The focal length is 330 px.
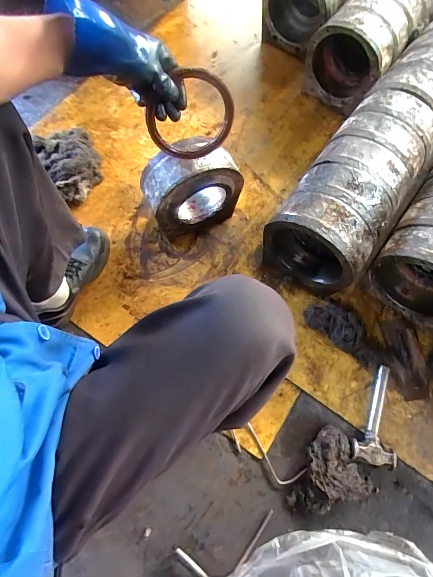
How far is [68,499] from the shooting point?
0.341 meters

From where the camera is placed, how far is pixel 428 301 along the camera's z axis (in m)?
0.768

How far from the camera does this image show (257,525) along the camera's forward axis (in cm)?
68.8

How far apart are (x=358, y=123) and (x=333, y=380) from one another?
586 millimetres

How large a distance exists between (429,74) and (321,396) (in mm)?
788

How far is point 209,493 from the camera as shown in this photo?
70.4 centimetres

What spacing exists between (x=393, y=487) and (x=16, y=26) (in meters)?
0.989

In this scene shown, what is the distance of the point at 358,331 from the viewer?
76.7cm

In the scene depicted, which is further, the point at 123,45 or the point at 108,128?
the point at 108,128

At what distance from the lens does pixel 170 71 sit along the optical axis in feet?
1.591

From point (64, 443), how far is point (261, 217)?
27.57 inches

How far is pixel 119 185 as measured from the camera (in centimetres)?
87.5

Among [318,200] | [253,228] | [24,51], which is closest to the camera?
[24,51]

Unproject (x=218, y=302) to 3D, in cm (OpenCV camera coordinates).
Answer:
(0.3, 1.4, 33.7)

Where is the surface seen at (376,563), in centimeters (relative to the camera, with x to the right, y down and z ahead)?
(26.0, 44.6, 54.6)

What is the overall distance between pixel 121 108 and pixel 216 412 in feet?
2.835

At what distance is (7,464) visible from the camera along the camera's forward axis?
1.019ft

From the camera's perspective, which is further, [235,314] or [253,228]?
[253,228]

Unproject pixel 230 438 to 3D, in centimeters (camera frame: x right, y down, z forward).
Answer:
(3.2, 32.7, 73.6)

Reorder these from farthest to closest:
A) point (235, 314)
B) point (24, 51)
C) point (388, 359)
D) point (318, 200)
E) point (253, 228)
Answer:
point (253, 228) > point (388, 359) > point (318, 200) > point (24, 51) > point (235, 314)

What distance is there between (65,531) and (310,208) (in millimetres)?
610

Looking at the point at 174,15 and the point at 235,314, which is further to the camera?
the point at 174,15

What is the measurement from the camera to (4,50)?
1.226ft
